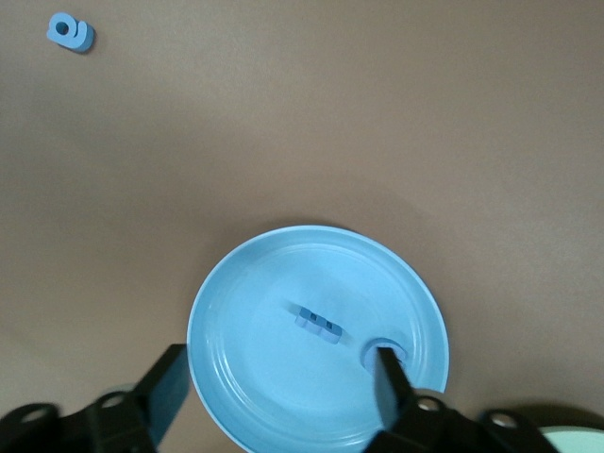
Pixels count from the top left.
<question>Depth reading at pixel 578,398?</question>
<answer>275 mm.</answer>
<question>The blue plate located at 220,396 — depth?</question>
<answer>298 mm.</answer>
<question>What distance separates pixel 446,154 from the camera?</question>
<answer>268 mm.</answer>
<question>please estimate depth for the blue letter located at 317,322</question>
<answer>285 mm.</answer>
<question>How far off is pixel 75,124 from whoever took this picture?</question>
<answer>304 mm.</answer>
<question>What is the direct line distance between pixel 16,75 and the blue letter located at 317,322?</question>
<answer>325 mm.</answer>
<question>Please give distance of pixel 578,398 from pixel 446,154.</question>
<answer>211 mm.</answer>
